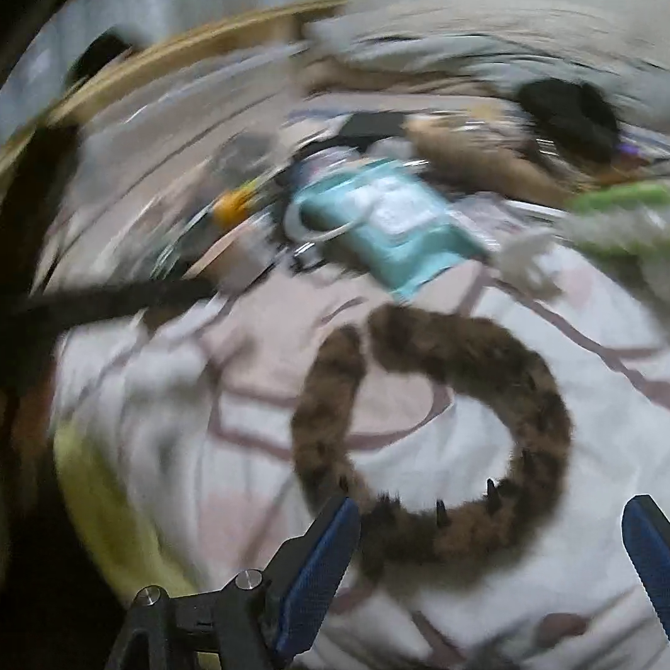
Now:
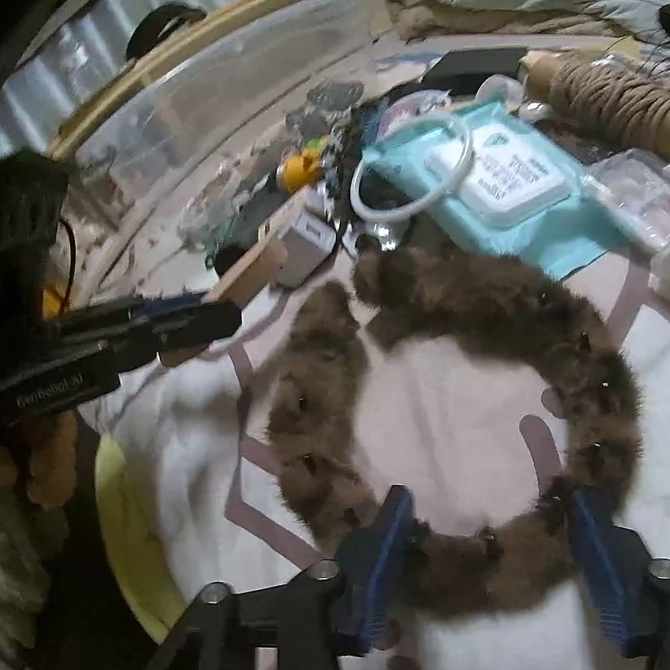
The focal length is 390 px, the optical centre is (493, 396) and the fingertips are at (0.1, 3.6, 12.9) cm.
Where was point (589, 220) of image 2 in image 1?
[454, 239]
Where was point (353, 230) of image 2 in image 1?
[286, 250]
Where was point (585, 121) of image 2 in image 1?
[453, 172]
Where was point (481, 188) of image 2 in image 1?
[381, 220]
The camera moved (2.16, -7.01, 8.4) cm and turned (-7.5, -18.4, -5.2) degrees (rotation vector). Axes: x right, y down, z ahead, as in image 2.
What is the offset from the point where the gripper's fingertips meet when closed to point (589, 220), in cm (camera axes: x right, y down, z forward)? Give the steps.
In image 1: (454, 239)
Lens distortion: noticeable, but triangulation still works here
Without the rotation = (454, 239) rotated by (7.5, 18.4, 5.2) degrees = (601, 173)
Shift in y = 173 − 220 = -47 px
Pixels from centre = 173 − 396 = -223 px
Depth = (focal length × move down − pixels from centre × move ahead) ÷ shift = (390 × (-7.01) − (-223) × 8.4) ÷ (-47) = (-2733.9 − (-1873.2)) ÷ (-47) = -860.7 ÷ (-47) = 18.3 cm
Right of the camera ≈ 5.0 cm
Down from the camera ≈ -9.1 cm
Offset = (right, down, depth) − fingertips = (5.0, -9.1, 18.3) − (0.1, 3.6, 12.9) = (4.9, -12.7, 5.4) cm
Between the fingers? no
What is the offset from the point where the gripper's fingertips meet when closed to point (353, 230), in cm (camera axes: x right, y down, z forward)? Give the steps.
In image 1: (286, 250)
Lens distortion: too large to triangulate
Estimated depth ≈ 23.0 cm
Right of the camera ≈ -9.3 cm
Down from the camera ≈ -11.0 cm
Offset = (right, down, depth) − fingertips = (-9.3, -11.0, 23.0) − (0.1, 3.6, 12.9) = (-9.4, -14.6, 10.1) cm
Between the fingers? no
